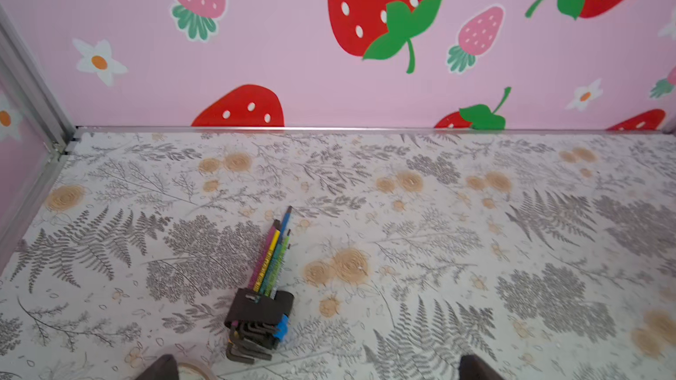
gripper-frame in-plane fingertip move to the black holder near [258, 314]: Left: 5.6 cm / down: 12.7 cm.
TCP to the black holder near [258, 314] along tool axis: 14.5 cm.
